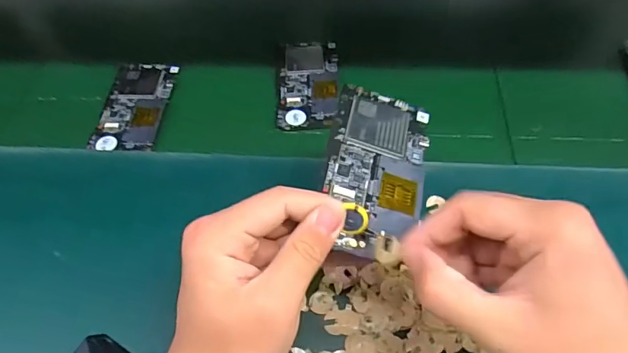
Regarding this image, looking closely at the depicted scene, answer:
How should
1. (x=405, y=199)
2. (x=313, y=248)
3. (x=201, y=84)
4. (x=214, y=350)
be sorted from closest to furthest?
1. (x=214, y=350)
2. (x=313, y=248)
3. (x=405, y=199)
4. (x=201, y=84)

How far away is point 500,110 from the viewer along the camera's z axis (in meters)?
0.440

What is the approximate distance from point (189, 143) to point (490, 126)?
0.293 meters

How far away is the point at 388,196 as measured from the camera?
0.921ft

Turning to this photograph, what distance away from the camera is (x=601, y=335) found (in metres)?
0.193

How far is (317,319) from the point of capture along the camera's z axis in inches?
12.83

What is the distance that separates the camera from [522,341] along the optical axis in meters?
0.199

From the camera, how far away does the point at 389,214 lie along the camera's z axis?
0.274m

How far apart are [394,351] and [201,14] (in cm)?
82.9

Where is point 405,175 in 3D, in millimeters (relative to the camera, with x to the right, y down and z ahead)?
(59, -1, 290)

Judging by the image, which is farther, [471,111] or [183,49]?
[183,49]

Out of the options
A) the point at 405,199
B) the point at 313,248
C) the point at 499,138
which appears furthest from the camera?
the point at 499,138

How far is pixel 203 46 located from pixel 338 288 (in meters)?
0.791

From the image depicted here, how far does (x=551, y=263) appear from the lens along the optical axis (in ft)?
0.644

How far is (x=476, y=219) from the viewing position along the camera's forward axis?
0.731 ft

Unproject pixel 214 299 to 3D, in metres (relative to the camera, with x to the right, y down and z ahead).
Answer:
(-0.049, 0.060, 0.220)

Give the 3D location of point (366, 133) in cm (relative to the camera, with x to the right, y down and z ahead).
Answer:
(3.5, -2.9, 30.1)

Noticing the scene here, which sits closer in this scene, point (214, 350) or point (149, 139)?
point (214, 350)

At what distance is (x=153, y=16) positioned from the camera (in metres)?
0.896

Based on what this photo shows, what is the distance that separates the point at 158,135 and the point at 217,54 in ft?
2.048

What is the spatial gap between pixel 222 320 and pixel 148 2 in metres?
0.819

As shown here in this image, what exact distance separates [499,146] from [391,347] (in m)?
0.215

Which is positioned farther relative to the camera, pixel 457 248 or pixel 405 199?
pixel 405 199
